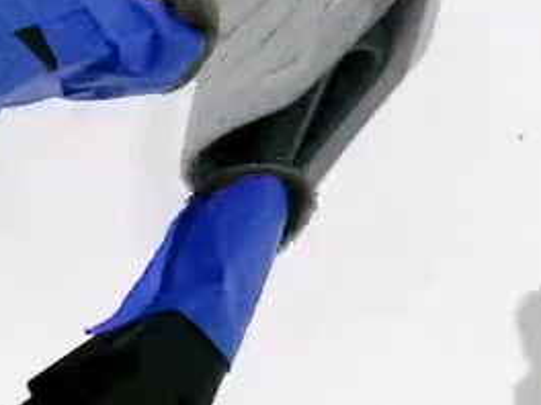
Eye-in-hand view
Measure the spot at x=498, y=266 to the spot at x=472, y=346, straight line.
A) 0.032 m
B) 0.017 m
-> B)
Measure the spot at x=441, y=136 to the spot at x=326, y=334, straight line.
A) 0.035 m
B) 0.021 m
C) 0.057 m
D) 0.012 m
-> C)
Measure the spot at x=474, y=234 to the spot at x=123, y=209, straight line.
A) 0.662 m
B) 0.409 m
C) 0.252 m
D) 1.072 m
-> C)
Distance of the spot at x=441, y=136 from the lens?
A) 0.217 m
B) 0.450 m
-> A)
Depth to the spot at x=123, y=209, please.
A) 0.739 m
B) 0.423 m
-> B)
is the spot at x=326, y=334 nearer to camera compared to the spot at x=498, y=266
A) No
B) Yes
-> A)
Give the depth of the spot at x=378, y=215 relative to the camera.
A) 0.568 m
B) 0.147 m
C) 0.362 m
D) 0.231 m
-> D)
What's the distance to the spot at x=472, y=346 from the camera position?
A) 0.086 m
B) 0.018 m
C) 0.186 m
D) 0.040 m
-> C)
